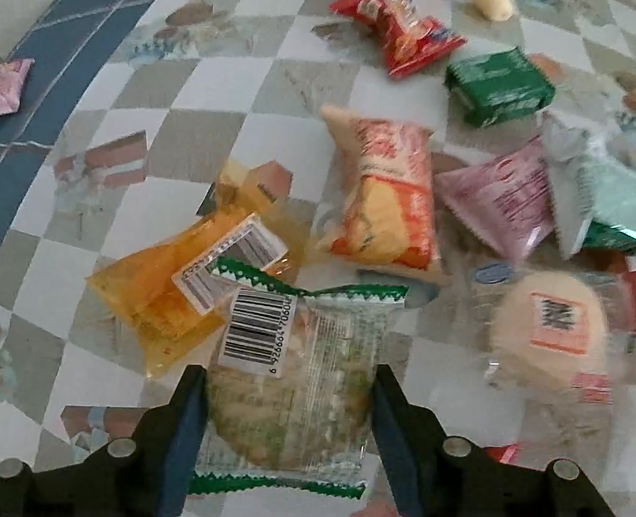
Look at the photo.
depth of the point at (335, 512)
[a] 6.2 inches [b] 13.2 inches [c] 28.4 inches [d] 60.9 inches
a
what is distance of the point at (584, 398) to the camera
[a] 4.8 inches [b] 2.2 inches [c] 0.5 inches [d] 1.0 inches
a
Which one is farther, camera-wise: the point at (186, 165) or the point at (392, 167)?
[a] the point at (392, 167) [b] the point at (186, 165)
b
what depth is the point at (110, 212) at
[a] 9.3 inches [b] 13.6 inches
a
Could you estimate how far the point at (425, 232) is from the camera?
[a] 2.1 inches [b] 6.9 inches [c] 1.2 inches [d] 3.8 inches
b
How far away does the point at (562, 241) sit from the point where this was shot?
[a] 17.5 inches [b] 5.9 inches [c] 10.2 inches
b
